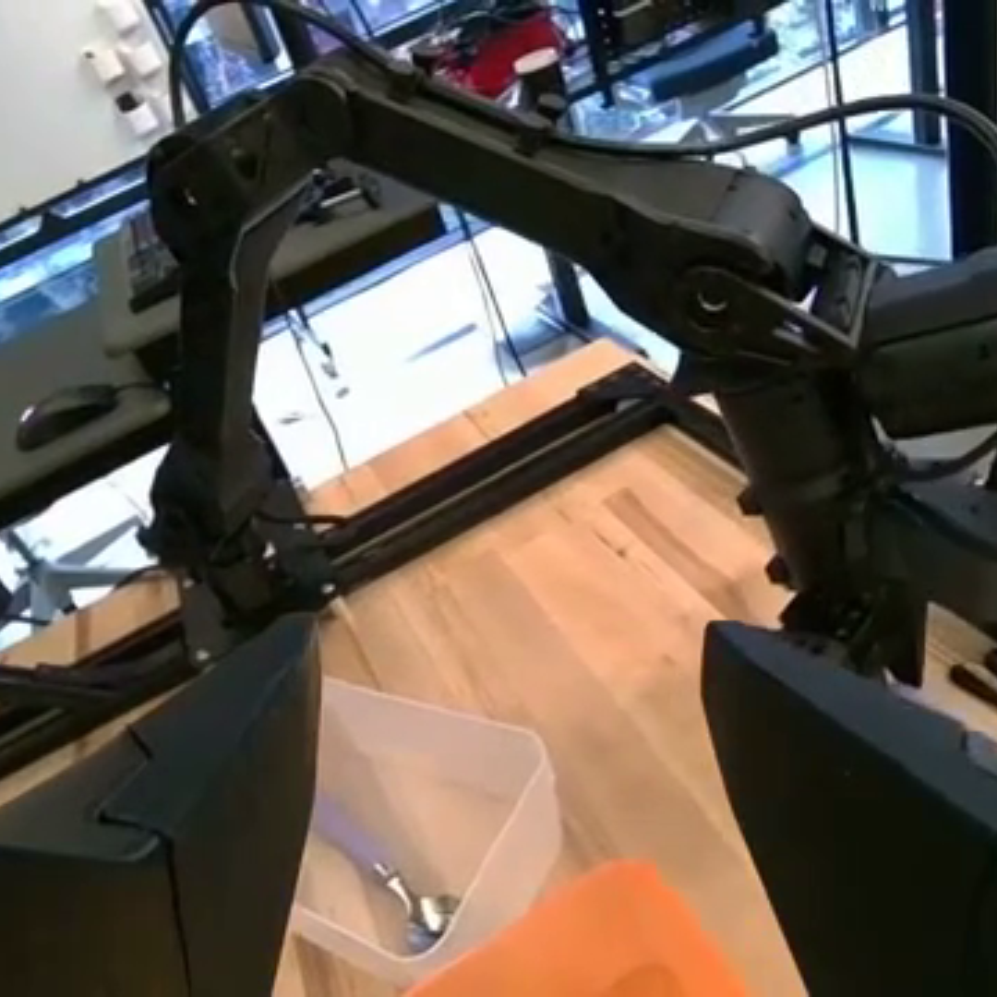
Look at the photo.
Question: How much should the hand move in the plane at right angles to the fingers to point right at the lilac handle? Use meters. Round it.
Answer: 0.06 to the left, 0.31 down

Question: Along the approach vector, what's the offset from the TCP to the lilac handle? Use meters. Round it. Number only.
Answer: 0.30

